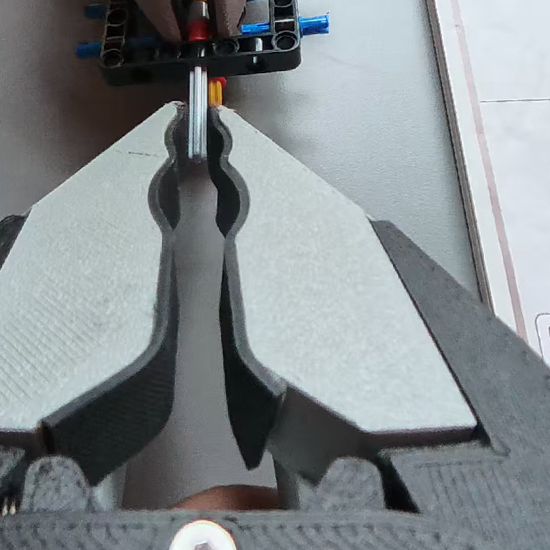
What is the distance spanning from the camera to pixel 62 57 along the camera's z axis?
18.1cm

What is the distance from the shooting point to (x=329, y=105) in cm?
18.2

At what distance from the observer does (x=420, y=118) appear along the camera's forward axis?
184 mm

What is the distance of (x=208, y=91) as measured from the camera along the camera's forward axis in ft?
0.49

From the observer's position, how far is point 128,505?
153mm

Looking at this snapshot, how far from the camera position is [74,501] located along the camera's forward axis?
0.06 meters

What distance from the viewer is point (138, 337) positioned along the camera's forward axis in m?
0.08

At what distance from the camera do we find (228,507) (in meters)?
0.15

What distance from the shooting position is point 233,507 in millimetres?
154
